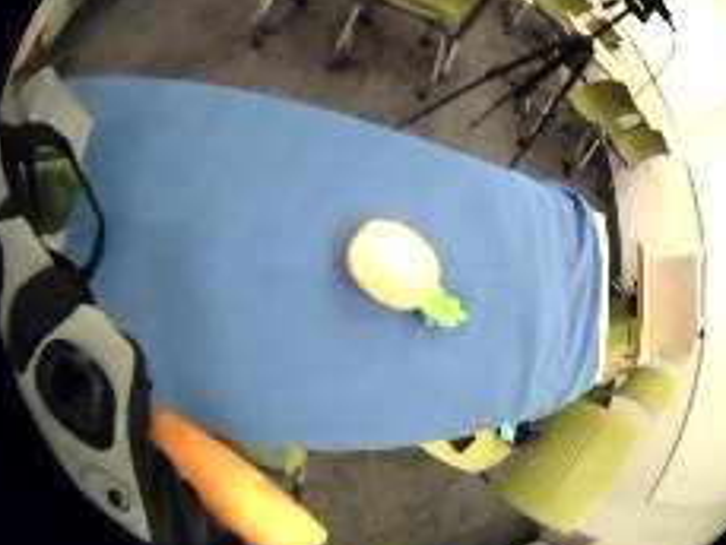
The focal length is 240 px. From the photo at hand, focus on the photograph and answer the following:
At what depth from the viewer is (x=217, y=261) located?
0.27 m

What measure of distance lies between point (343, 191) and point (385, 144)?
4.04 inches

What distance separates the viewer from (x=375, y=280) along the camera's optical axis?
24.2cm

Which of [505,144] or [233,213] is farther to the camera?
[505,144]

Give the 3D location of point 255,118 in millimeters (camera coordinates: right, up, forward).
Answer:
(-162, 207, 287)

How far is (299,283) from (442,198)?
0.774 ft

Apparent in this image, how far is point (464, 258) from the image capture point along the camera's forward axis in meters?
0.34

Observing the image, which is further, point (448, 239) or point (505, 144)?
point (505, 144)

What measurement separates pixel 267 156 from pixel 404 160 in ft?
0.63

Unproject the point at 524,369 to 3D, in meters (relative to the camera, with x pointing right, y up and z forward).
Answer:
(0.271, -0.179, 0.341)

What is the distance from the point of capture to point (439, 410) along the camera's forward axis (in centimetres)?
31.2

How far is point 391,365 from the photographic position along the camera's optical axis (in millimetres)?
307

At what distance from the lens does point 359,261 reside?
0.25 meters

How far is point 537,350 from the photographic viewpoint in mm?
348

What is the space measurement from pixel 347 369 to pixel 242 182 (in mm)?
264

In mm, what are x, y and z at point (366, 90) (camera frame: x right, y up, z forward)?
(-31, 1068, 1183)

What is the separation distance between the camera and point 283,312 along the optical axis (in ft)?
0.92

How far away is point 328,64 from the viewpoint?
3.780ft

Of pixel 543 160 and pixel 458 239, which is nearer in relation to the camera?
pixel 458 239

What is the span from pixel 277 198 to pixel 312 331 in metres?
0.17

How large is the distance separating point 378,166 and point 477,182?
0.560 ft
